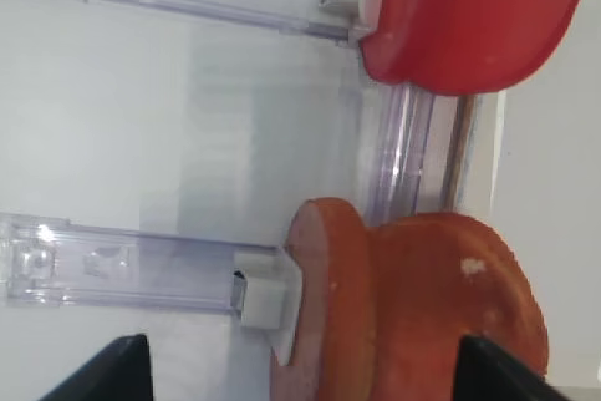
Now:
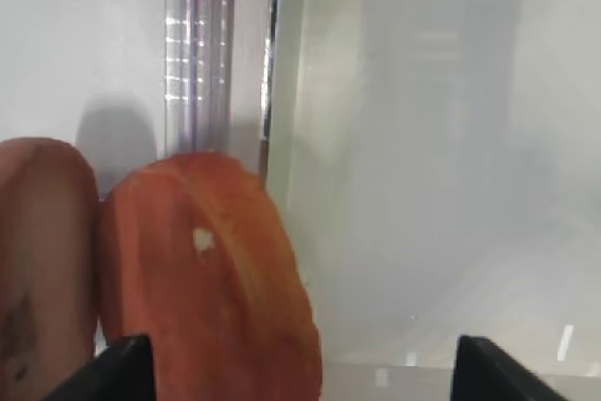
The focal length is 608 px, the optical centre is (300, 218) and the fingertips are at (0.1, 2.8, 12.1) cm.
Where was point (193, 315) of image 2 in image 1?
[455, 320]
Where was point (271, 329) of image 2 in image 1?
[533, 325]
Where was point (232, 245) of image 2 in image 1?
[501, 269]
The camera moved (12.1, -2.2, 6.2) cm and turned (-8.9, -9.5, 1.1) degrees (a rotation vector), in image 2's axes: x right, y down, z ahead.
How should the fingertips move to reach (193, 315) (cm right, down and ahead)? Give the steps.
Same point in image 1: (455, 320)
Lens distortion: small
Without the rotation = (455, 320) rotated by (8.9, 9.5, -1.1) degrees = (566, 223)
Shift in x = 566 - 193 = 373 px
Pixels from centre = 566 - 300 = 266 px
Depth = (focal length * move right - pixels from centre * move ahead) / shift = (608 * 12.1 - 266 * 6.2) / 373 = (7356.8 - 1649.2) / 373 = 5707.6 / 373 = 15.3 cm
Right of the camera = (x - centre x) * depth / focal length = (193 - 300) * 15.3 / 608 = -2.7 cm
Down from the camera = (y - centre y) * depth / focal length = (315 - 218) * 15.3 / 608 = 2.4 cm
Offset = (right, down, depth) - fingertips = (-2.7, 2.4, 15.3) - (0.1, 2.8, 12.1) = (-2.8, -0.4, 3.2) cm
Between the fingers? no
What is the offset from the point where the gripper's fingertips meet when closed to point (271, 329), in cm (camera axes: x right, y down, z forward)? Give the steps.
Same point in image 1: (533, 325)
Lens distortion: small
Without the rotation = (533, 325) rotated by (8.9, 9.5, -1.1) degrees = (654, 228)
Shift in x = 654 - 271 = 383 px
Pixels from centre = 654 - 300 = 354 px
Depth = (focal length * move right - pixels from centre * move ahead) / shift = (608 * 12.1 - 354 * 6.2) / 383 = (7356.8 - 2194.8) / 383 = 5162 / 383 = 13.5 cm
Right of the camera = (x - centre x) * depth / focal length = (271 - 300) * 13.5 / 608 = -0.6 cm
Down from the camera = (y - centre y) * depth / focal length = (329 - 218) * 13.5 / 608 = 2.5 cm
Offset = (right, down, depth) - fingertips = (-0.6, 2.5, 13.5) - (0.1, 2.8, 12.1) = (-0.7, -0.3, 1.4) cm
Between the fingers? maybe
